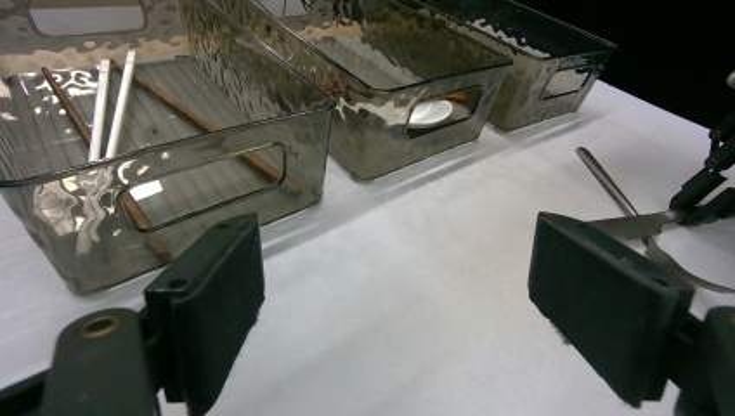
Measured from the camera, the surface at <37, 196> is 5.6 in away.
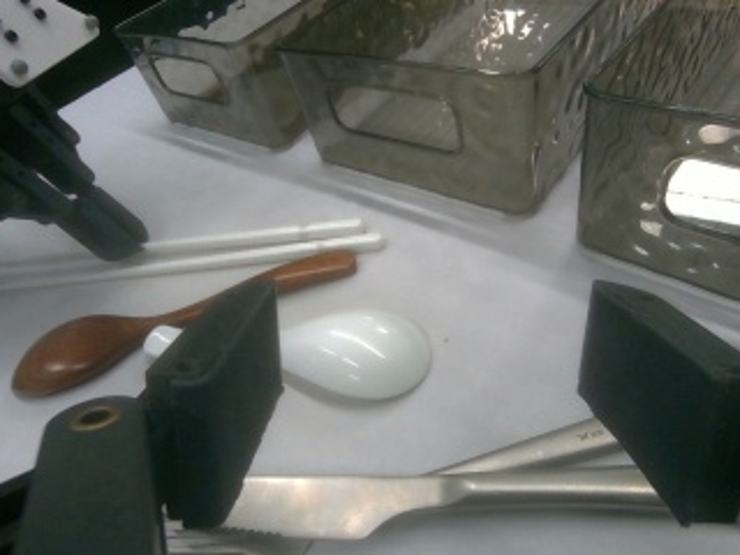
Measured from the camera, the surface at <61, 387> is 9.6 in away.
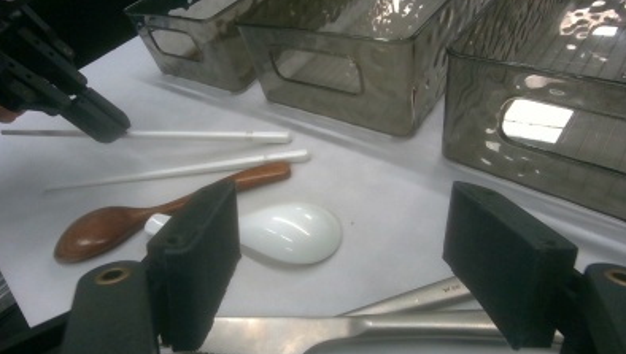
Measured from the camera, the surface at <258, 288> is 7.8 in away.
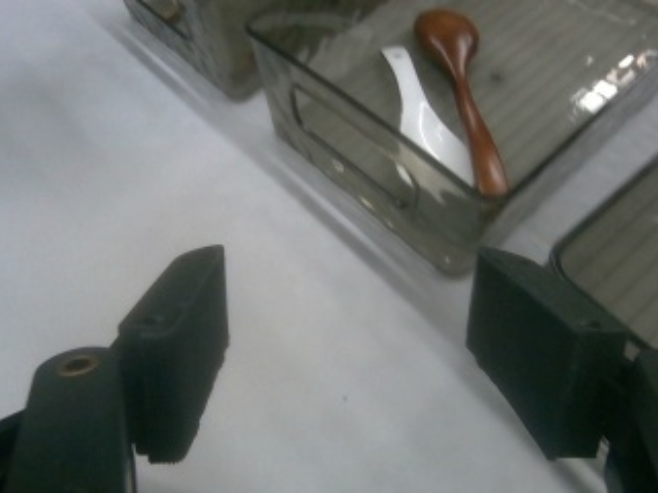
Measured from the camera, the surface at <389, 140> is 7.2 in away.
